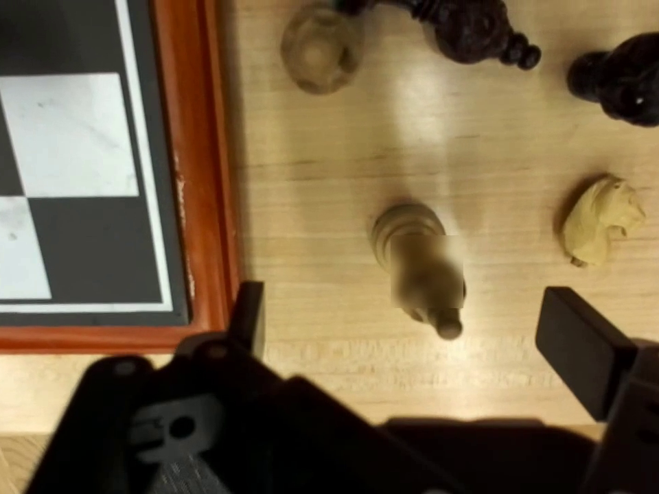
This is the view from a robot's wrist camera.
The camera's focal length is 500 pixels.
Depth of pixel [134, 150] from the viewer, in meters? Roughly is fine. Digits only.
0.17
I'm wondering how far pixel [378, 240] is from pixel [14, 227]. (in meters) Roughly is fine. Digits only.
0.13
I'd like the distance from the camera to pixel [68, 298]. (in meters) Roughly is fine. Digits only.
0.19
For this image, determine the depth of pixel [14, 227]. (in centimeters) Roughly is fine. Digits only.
18
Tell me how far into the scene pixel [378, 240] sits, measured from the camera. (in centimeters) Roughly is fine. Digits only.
18
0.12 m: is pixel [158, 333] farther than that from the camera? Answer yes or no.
yes
